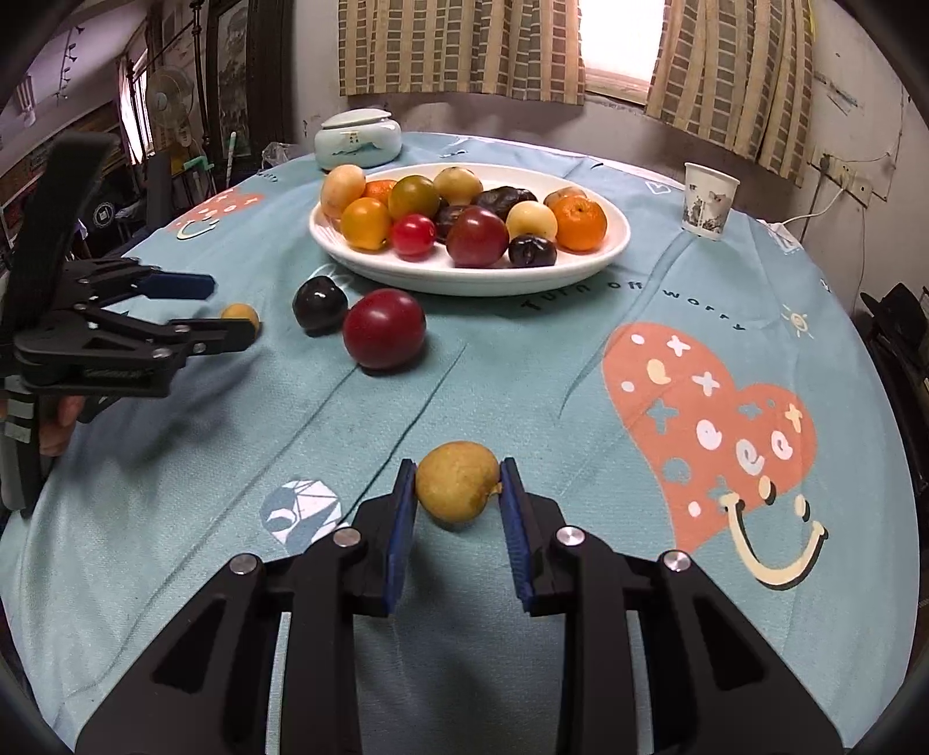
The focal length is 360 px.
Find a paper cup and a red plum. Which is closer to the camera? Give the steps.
Paper cup: pixel (708, 200), depth ≈ 29.1 cm
Red plum: pixel (382, 337), depth ≈ 15.7 cm
Comparison: 15.7 < 29.1
Closer to the camera: red plum
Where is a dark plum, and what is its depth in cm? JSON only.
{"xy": [319, 305], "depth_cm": 18.5}
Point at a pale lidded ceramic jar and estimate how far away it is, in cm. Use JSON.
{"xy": [357, 139], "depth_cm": 40.0}
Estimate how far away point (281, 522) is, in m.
0.121
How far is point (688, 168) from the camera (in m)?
0.296
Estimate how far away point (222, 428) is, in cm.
14.9
